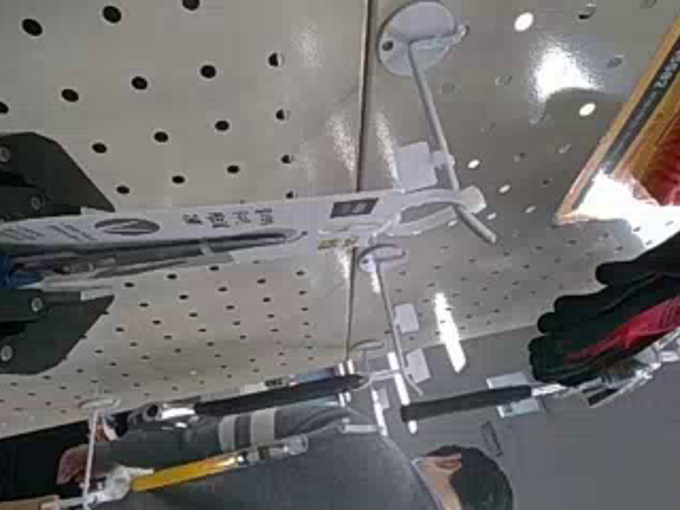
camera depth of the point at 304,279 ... 34.8 cm
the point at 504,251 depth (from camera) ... 38.6 cm
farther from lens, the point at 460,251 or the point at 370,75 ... The point at 460,251
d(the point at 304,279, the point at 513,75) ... 19.2 cm
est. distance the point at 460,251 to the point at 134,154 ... 25.0 cm
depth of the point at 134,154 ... 21.4 cm
